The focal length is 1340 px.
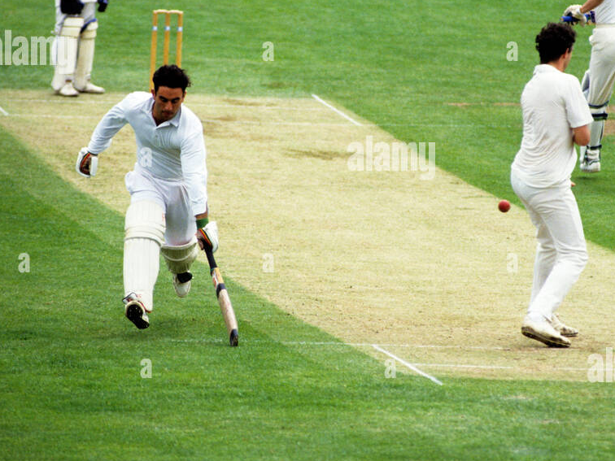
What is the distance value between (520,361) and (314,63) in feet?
40.3

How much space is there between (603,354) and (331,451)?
2.92m

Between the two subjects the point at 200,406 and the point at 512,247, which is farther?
the point at 512,247

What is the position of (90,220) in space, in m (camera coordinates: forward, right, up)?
(14.26, -2.27, 0.10)

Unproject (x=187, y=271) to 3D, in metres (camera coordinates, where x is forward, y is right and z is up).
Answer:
(11.40, -1.01, -0.34)

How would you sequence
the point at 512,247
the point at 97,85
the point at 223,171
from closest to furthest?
the point at 512,247
the point at 223,171
the point at 97,85

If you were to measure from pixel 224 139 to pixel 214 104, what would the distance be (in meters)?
1.98

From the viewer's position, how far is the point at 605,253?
1331cm

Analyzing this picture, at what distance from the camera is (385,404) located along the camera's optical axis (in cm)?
897

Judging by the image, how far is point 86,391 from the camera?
9243mm

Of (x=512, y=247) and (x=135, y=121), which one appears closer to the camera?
(x=135, y=121)

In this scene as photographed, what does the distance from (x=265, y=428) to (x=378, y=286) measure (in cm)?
381

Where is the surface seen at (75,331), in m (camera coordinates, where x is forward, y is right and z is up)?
(10.75, -1.82, -0.79)

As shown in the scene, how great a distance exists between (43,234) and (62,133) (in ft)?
12.8

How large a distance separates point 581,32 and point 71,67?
9.85m

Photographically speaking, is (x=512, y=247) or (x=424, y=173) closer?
(x=512, y=247)

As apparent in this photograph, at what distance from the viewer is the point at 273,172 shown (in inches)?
633

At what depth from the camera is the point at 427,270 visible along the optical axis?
1273 centimetres

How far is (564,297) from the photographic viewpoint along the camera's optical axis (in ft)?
36.0

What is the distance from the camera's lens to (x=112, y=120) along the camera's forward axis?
10.8m

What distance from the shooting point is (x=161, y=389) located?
926 cm

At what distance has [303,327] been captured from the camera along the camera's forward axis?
35.9ft

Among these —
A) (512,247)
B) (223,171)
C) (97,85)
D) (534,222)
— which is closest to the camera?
(534,222)
